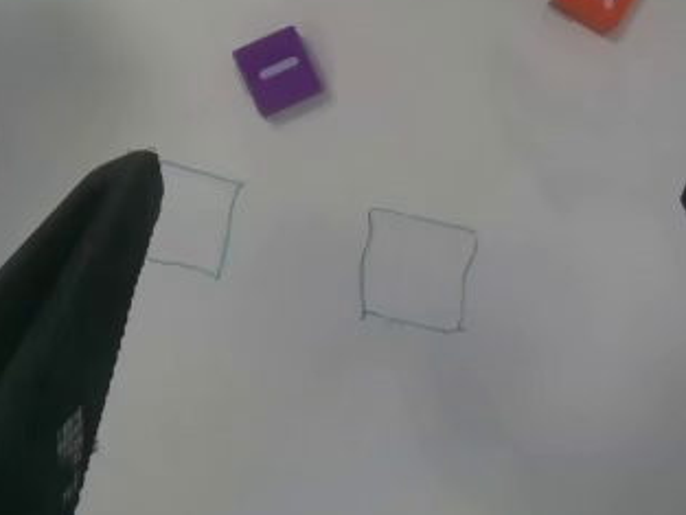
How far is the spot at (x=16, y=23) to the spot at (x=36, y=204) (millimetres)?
82
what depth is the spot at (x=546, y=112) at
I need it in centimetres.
32
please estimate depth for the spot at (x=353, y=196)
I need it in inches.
13
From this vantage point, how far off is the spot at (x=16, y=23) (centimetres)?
31
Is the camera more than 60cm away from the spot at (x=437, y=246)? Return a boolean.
False
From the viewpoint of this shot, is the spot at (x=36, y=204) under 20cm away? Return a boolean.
False
